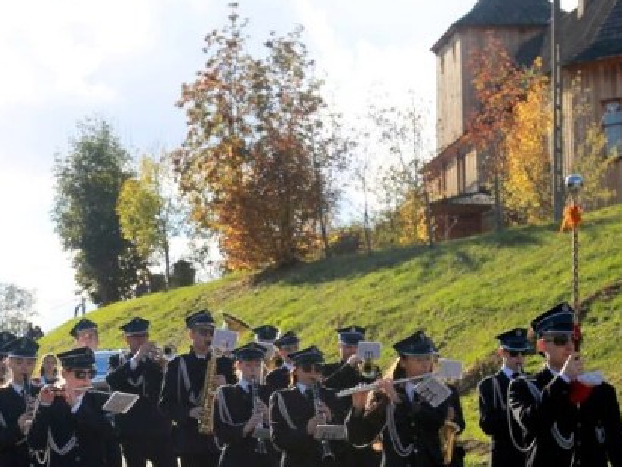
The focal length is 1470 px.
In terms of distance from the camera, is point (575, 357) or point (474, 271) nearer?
point (575, 357)

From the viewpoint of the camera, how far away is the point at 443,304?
33434mm

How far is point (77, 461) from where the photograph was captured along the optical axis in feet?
29.3

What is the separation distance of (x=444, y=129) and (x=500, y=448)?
203 ft

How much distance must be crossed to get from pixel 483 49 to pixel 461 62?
1999 mm

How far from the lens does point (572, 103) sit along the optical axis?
166ft

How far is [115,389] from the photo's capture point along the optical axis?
13696 millimetres

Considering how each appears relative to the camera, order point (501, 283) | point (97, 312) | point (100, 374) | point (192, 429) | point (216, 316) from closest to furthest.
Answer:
point (192, 429) < point (100, 374) < point (501, 283) < point (216, 316) < point (97, 312)

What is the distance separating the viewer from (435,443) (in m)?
9.40

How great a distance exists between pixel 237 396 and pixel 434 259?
27943mm

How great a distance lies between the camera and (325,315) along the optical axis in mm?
38221

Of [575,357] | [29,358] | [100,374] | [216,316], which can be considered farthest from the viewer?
[216,316]

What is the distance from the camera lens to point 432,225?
43629mm

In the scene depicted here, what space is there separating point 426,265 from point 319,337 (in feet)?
12.7

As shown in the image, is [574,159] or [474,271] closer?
[474,271]

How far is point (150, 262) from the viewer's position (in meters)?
71.6

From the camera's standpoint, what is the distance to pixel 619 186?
47169 mm

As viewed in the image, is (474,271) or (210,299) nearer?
(474,271)

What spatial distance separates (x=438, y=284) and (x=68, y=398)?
27.1 meters

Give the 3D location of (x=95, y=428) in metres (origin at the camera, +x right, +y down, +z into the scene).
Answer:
(-1.34, 1.21, 9.06)

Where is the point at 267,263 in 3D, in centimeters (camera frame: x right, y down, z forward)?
(-139, 98, 4742)

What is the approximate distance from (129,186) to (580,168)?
26661mm

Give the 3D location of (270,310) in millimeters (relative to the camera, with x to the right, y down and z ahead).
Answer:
(-1146, 2204, 41899)
